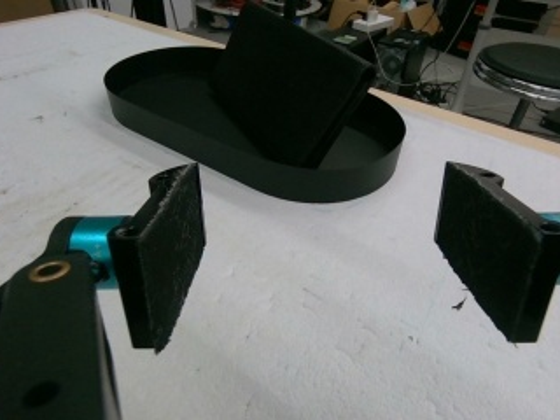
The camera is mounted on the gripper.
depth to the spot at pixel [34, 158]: 304 millimetres.
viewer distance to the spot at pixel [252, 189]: 283 millimetres.
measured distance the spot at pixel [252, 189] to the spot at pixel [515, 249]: 216 millimetres.
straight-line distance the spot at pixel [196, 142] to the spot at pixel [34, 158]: 132 millimetres.
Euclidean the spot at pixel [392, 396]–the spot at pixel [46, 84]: 446 millimetres.
